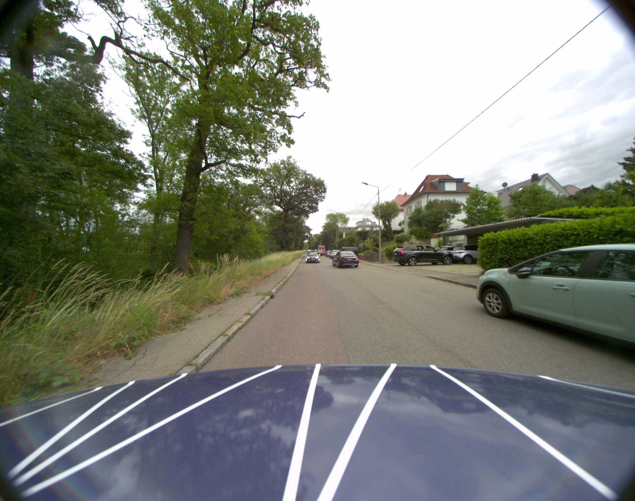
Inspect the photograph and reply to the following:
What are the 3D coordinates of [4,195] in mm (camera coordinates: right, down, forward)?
(-5266, -969, 3739)

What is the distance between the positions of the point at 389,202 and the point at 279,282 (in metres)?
33.3

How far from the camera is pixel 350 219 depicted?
77.6 metres

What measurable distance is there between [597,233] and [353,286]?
7474mm

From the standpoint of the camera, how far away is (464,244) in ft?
78.5

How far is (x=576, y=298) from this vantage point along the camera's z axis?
3.16m

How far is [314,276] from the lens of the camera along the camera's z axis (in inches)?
563

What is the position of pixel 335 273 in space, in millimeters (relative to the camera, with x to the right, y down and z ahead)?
(1199, 1479, 15802)

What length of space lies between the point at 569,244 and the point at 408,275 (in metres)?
7.48

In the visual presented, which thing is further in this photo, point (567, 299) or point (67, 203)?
point (67, 203)

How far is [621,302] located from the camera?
271cm

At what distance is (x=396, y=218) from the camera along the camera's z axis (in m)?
46.4

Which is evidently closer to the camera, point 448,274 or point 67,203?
point 67,203

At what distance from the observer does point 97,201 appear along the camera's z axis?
11515mm

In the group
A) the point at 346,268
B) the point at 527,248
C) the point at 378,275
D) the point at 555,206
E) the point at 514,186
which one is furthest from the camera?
the point at 514,186

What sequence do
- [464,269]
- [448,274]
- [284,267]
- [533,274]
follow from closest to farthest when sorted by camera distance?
[533,274] < [448,274] < [464,269] < [284,267]

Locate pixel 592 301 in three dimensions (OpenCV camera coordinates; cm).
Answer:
(366, 64, 298)

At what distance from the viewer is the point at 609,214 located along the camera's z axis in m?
15.0

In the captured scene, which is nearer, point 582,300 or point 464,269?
point 582,300

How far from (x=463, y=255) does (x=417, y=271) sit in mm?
6344

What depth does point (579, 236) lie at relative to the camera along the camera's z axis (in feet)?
19.9

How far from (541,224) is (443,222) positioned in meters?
13.8

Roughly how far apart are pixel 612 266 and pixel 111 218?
1736 centimetres
